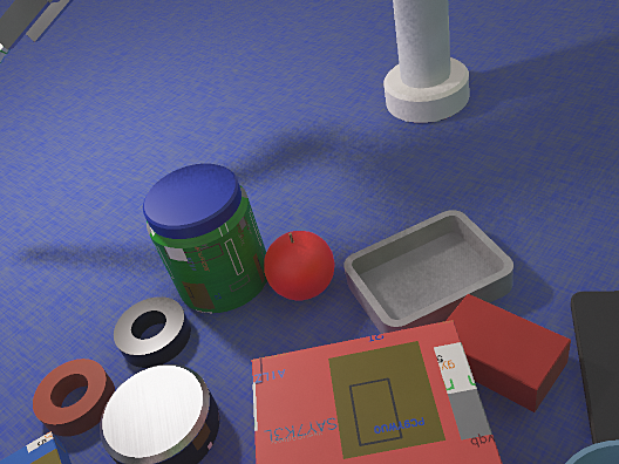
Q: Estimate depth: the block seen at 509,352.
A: 45.4 centimeters
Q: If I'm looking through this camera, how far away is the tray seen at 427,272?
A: 55.9 centimeters
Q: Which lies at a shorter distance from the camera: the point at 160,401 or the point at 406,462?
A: the point at 406,462
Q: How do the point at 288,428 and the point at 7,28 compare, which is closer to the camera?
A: the point at 288,428
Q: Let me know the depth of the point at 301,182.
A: 68.9 centimeters
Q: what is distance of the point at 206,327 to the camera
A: 56.5 centimeters
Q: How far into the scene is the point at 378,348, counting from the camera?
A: 43.5 centimeters
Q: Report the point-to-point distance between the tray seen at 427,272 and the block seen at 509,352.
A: 12.3 centimeters
